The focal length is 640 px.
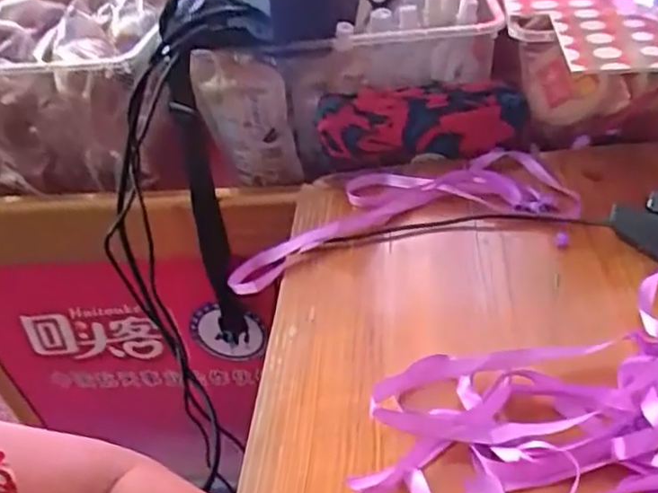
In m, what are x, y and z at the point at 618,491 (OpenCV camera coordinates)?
(0.130, 0.110, 0.264)

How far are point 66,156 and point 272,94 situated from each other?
0.241m

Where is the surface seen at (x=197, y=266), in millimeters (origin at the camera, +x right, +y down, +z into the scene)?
(-132, 23, 700)

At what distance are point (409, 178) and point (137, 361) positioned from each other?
44.1 cm

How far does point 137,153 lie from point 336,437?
0.333 metres

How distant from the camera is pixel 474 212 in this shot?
0.492 metres

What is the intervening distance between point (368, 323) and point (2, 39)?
51.8cm

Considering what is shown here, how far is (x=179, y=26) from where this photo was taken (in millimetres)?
585

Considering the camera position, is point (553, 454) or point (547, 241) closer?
point (553, 454)

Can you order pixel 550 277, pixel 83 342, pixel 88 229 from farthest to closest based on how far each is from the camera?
pixel 83 342
pixel 88 229
pixel 550 277

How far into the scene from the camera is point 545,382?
1.056ft

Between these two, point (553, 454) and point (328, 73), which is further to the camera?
point (328, 73)

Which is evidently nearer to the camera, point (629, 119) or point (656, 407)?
point (656, 407)

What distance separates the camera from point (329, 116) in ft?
1.809

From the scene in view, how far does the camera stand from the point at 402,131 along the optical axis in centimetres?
55.8

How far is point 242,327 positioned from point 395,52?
1.053 ft

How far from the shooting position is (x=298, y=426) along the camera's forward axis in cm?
35.7

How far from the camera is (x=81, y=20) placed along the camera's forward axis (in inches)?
26.22

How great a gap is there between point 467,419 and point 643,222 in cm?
19.4

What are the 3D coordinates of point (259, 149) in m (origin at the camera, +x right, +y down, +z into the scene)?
(-0.062, -0.090, 0.644)

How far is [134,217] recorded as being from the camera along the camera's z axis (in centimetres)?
64.1

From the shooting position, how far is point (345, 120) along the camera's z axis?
0.554 m

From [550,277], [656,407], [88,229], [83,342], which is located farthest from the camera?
[83,342]
